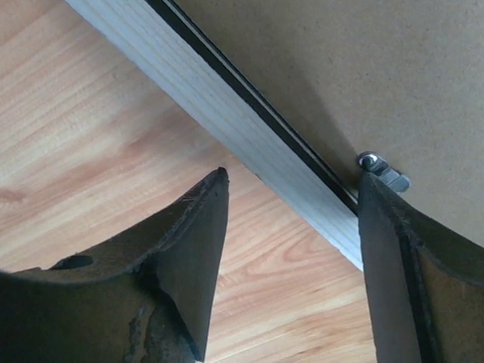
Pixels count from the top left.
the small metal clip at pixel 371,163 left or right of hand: right
